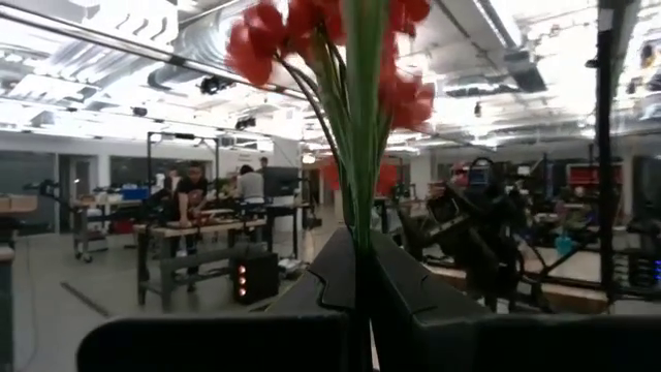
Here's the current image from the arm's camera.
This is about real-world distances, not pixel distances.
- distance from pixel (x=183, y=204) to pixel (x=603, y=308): 11.5 feet
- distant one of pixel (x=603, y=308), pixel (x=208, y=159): Pixel (x=208, y=159)
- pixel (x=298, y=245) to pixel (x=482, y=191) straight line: 14.8 feet
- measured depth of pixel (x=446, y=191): 1.7 feet
